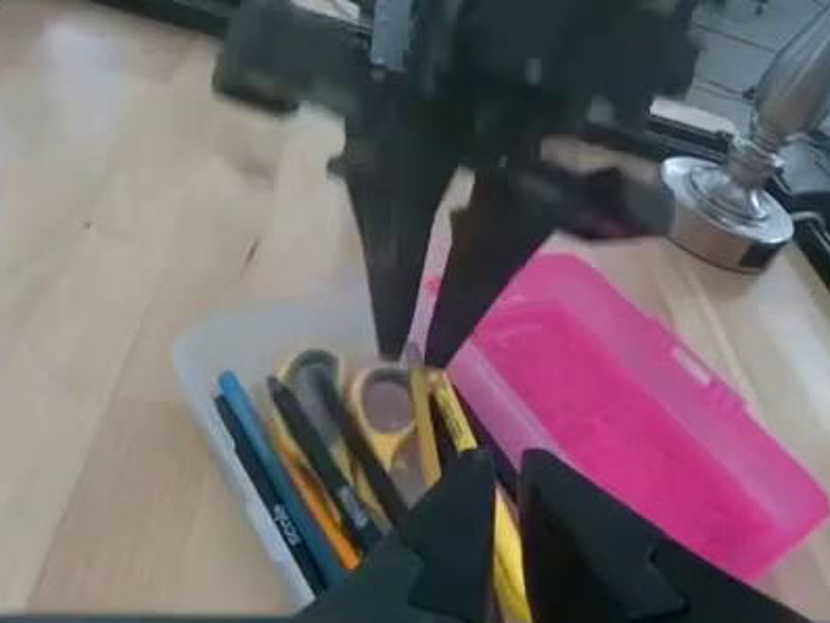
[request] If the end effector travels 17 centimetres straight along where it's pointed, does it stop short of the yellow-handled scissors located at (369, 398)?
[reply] yep
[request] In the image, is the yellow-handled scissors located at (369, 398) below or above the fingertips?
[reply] In the image, the yellow-handled scissors located at (369, 398) is above the fingertips.
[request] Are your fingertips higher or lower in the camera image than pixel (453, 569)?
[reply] In the camera image, the fingertips appear higher than pixel (453, 569).
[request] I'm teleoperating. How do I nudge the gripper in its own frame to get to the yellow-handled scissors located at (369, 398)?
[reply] Shift 1.8 inches left, 2.8 inches down and 8.3 inches forward.
